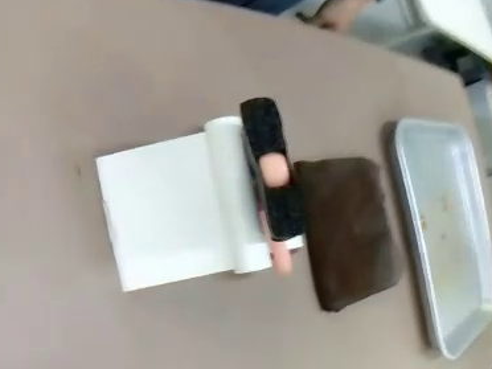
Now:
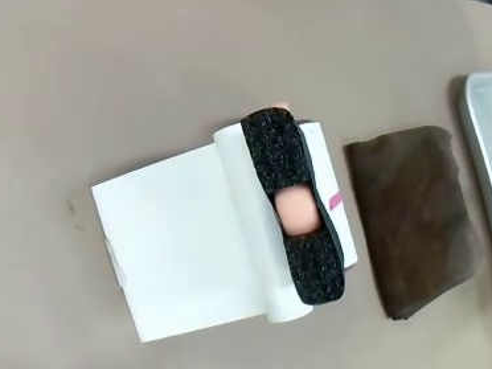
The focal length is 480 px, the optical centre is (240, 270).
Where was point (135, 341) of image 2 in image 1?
[118, 290]
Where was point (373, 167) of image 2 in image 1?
[316, 182]
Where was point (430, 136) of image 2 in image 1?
[362, 166]
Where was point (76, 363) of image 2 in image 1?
[68, 301]
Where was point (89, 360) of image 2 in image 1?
[79, 301]
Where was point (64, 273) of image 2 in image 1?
[67, 224]
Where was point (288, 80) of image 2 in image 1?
hidden
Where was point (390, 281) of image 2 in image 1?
[325, 277]
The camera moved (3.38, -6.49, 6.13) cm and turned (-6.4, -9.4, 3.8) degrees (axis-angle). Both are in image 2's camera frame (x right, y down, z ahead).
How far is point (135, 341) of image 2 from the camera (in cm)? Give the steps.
In image 1: (118, 290)
Lens distortion: small
With the camera's turn undone = (118, 290) rotated by (6.4, 9.4, -3.8) degrees = (199, 242)
Shift in y = 242 - 341 = -99 px
Pixels from centre = 242 - 270 = -28 px
Depth = (focal length × move down - pixels from centre × move ahead) / shift = (480 × (-6.49) - (-28) × 6.13) / (-99) = (-3115.2 - (-171.64)) / (-99) = -2943.56 / (-99) = 29.7 cm
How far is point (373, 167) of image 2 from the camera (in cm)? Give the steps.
In image 1: (316, 182)
Lens distortion: too large to triangulate
Depth by eye ≈ 40.4 cm
